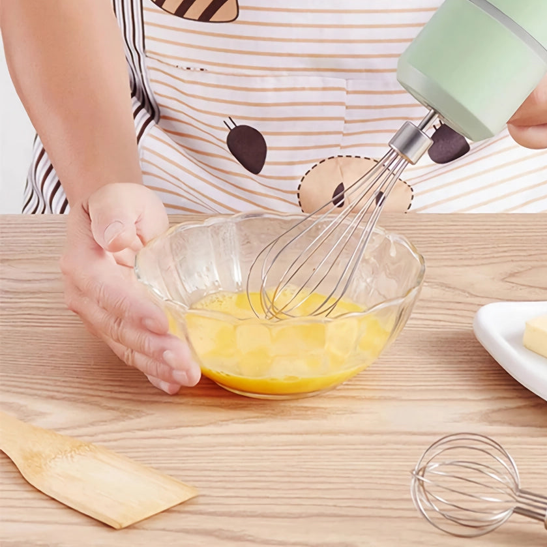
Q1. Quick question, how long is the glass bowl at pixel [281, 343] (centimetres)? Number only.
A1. 15.0

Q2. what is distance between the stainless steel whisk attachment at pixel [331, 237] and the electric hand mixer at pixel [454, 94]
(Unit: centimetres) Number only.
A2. 19.6

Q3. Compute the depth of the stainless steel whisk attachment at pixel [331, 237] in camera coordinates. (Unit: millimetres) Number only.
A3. 825

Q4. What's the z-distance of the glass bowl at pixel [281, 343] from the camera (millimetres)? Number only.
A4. 668

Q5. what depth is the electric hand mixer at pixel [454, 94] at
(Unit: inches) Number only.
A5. 25.8

